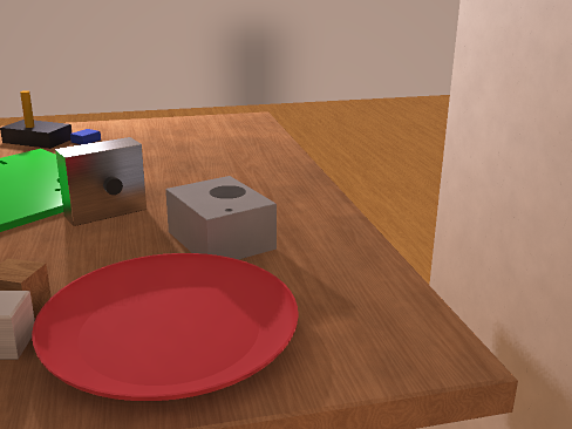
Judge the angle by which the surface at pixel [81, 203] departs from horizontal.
90°
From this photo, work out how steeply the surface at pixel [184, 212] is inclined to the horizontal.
89°
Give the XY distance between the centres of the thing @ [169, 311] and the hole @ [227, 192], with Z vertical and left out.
6.7 inches
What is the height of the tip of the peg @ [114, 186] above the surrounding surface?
0.3 inches
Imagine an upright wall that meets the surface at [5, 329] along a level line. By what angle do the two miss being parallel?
0°
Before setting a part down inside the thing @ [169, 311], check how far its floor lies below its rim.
0.6 inches
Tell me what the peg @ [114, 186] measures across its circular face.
0.7 inches
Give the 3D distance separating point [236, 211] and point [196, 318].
4.6 inches
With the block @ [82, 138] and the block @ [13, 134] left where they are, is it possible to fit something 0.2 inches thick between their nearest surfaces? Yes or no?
yes
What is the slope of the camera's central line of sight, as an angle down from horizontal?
23°
